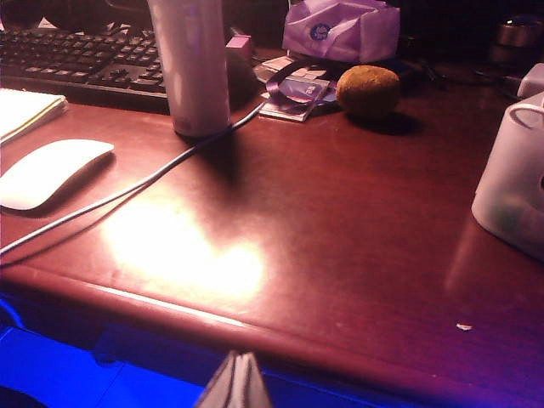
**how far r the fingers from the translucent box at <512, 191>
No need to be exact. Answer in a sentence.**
It measures 24 centimeters.

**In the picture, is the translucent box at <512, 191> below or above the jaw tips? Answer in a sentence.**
In the picture, the translucent box at <512, 191> is above the jaw tips.

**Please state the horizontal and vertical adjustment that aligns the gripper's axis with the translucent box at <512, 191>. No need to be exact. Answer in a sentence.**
Move 16 centimeters right and 4 centimeters down.

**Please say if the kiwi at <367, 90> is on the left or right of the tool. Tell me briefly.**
My answer: right.

